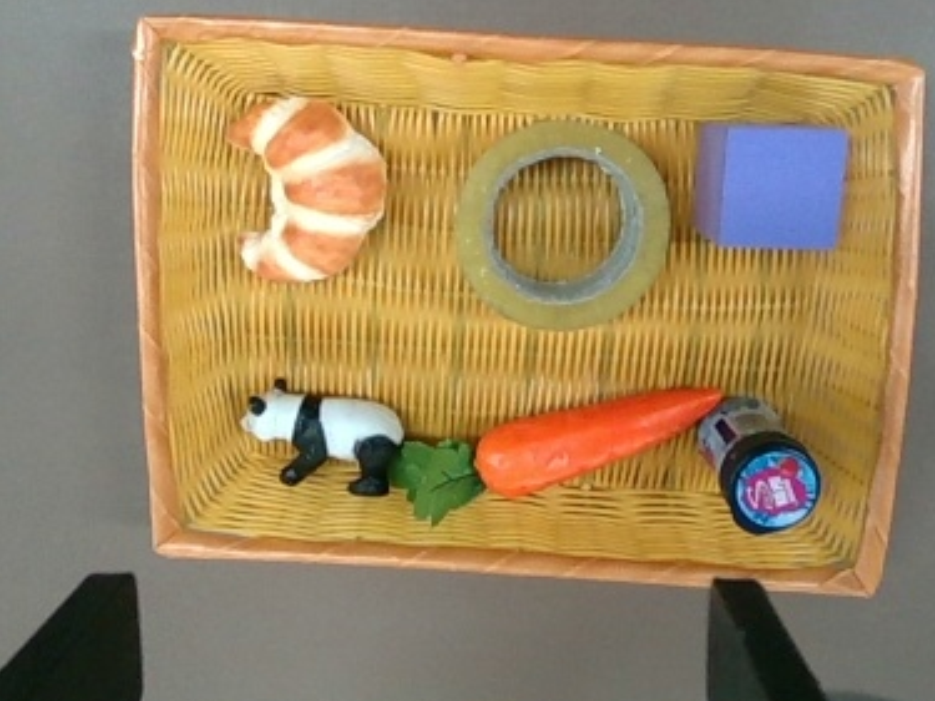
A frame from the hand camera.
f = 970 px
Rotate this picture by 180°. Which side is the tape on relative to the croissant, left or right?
left

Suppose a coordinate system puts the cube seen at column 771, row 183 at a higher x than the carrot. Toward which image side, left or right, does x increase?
right

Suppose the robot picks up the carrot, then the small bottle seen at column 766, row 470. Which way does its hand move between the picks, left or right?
right

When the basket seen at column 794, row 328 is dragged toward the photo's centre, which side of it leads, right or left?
left

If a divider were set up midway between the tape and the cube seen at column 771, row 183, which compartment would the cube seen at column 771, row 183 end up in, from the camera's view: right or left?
right

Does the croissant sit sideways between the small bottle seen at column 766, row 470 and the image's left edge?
yes

